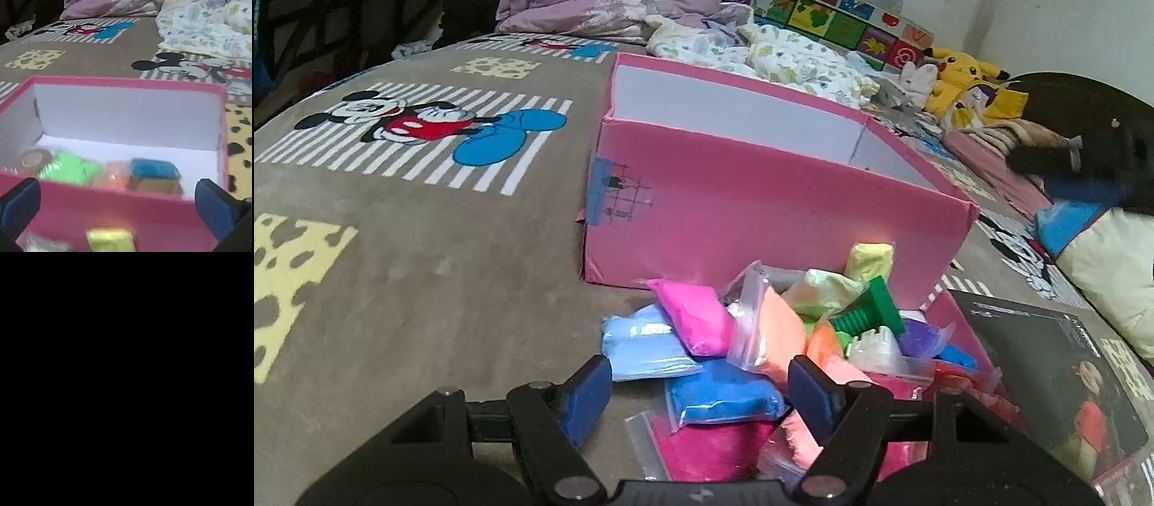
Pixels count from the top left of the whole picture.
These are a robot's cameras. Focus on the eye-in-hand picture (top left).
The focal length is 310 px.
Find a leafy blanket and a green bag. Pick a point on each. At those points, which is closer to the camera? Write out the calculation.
Leafy blanket: pixel (242, 26), depth ~ 82.4 cm
Green bag: pixel (69, 170), depth ~ 35.0 cm
Comparison: 35.0 < 82.4
Closer: green bag
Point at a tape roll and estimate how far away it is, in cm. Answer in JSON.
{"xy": [33, 159], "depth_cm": 39.9}
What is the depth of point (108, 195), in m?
0.24
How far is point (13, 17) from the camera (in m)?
2.04
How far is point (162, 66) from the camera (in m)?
0.72
